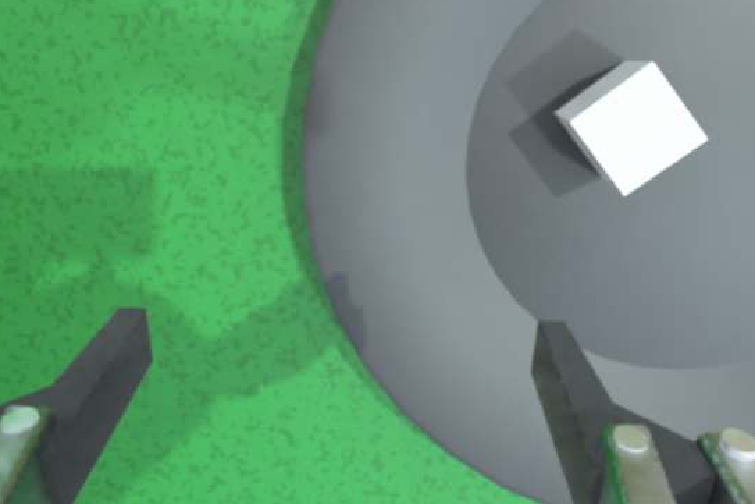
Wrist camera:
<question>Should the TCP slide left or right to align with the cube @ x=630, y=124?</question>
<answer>Right, judging by the image.</answer>
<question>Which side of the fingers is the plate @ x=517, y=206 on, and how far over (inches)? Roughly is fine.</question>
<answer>2 in to the right.</answer>
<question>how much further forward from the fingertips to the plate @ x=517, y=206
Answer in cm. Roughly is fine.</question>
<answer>11 cm.</answer>
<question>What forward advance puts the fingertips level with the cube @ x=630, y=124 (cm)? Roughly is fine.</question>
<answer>Roughly 8 cm.</answer>
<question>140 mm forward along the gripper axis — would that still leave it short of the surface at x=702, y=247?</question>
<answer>No</answer>
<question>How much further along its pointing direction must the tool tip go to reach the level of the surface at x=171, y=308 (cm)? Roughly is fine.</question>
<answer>Around 12 cm forward.</answer>
